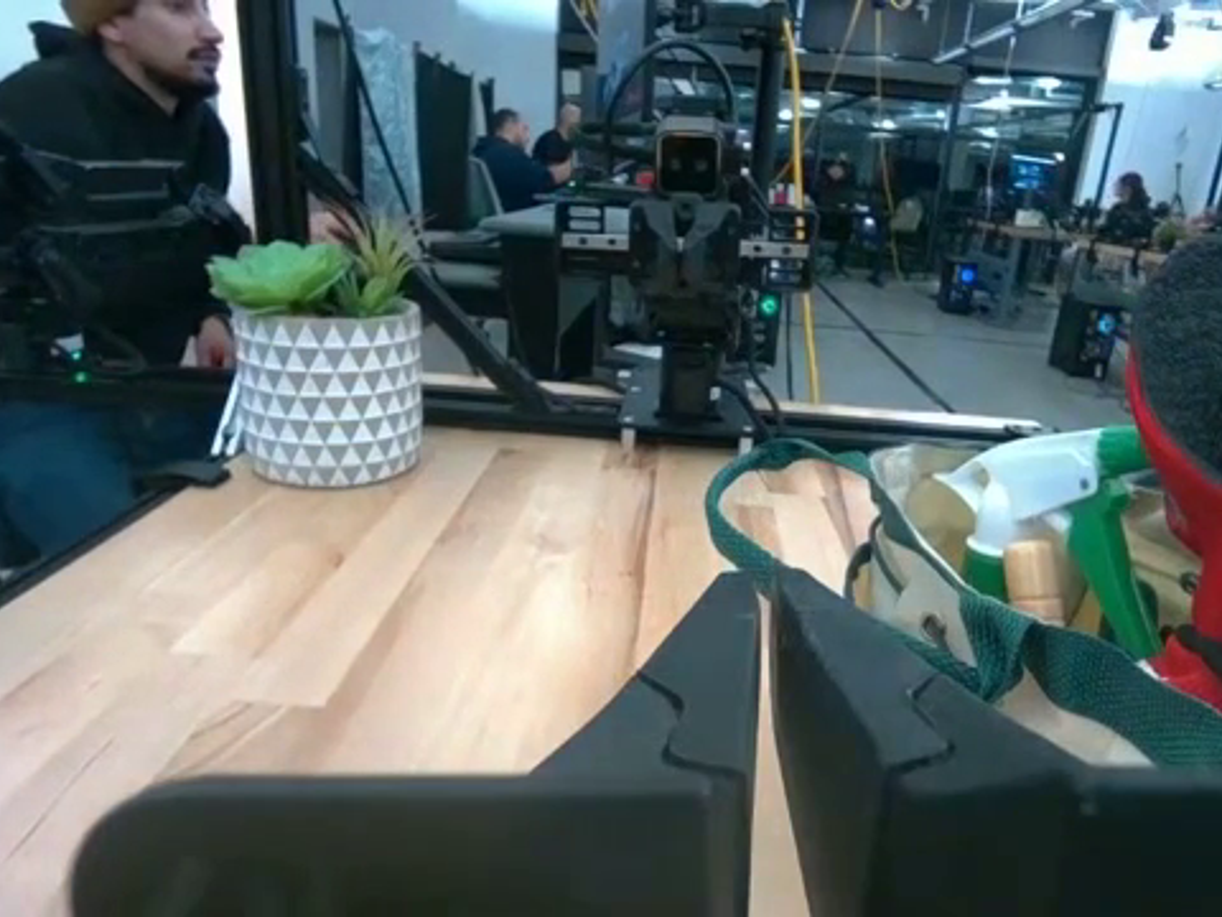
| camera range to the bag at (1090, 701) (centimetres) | 19.7 |
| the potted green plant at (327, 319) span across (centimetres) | 12.8 |
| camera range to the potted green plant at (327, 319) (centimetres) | 56.5 |
